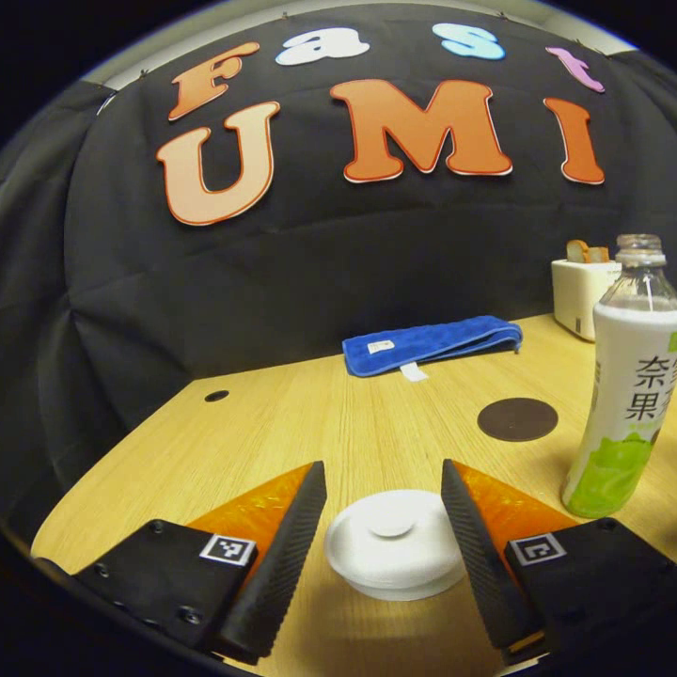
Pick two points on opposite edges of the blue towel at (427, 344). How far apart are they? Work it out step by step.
Real size ≈ 35.8 cm
Edge pixels: (345, 359), (520, 328)
Size in the image = √((520 - 345)² + (359 - 328)²) = 178 px
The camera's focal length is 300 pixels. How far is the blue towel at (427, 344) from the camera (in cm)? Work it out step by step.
Distance from the camera = focal length × real size / size in the image = 300 × 35.8 / 178 = 60.3 cm
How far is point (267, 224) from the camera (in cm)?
54.9
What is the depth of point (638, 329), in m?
0.105
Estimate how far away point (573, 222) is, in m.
0.552
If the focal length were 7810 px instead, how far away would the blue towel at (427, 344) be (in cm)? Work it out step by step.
Distance from the camera = focal length × real size / size in the image = 7810 × 35.8 / 178 = 1570.8 cm
